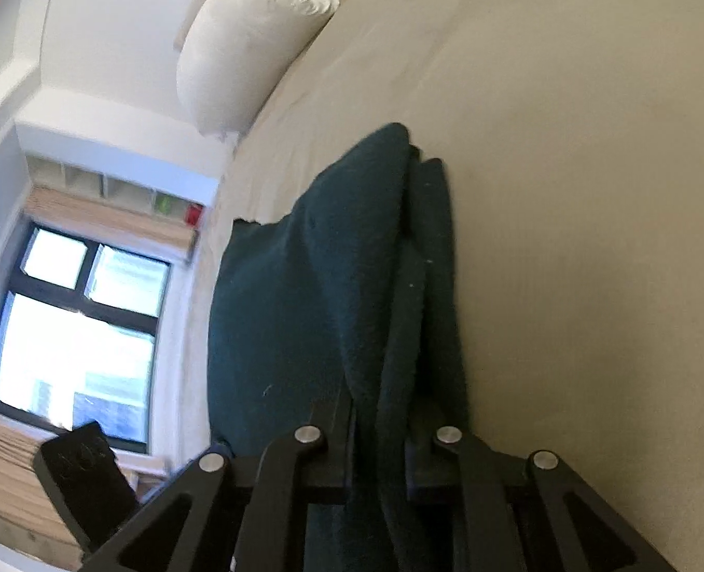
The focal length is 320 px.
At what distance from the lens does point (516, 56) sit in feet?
0.341

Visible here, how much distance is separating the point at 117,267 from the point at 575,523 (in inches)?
117.22

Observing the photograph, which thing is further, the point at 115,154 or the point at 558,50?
the point at 115,154

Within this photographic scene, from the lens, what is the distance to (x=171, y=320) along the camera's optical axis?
2.305 m

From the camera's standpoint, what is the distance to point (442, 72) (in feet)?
0.493

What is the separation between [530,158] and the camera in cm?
9.2

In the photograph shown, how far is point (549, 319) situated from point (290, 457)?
7.9cm

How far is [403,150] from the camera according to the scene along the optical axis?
147 millimetres

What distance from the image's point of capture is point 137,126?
1.636 meters

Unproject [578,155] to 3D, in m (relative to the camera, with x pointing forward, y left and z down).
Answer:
(0.076, -0.071, -0.042)

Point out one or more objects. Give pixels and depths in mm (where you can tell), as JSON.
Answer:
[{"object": "teal garment", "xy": [334, 295]}, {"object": "pillow", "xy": [251, 34], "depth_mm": 703}, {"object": "bed", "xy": [609, 190], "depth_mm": 66}, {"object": "window", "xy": [80, 336]}]

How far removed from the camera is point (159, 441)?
1884mm

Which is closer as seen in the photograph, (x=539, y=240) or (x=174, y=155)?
(x=539, y=240)

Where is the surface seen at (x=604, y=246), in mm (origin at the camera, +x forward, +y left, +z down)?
(65, -68, -11)

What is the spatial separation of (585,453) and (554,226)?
0.066m

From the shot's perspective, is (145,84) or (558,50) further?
(145,84)

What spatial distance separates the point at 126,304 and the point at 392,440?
9.229 ft

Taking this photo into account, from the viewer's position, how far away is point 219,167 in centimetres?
194.9
